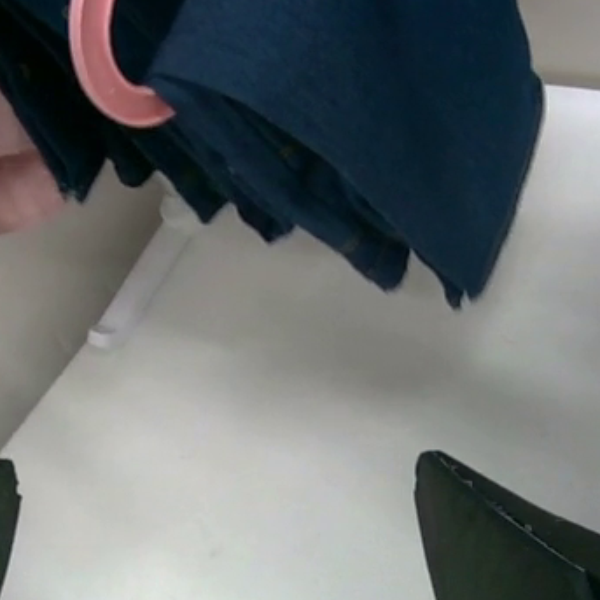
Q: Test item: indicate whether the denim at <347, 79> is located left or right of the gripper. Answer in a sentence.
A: The denim at <347, 79> is positioned to the gripper's right.
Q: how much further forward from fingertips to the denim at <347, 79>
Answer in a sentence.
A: The approach depth from the fingertips to the denim at <347, 79> is about 23.6 cm.
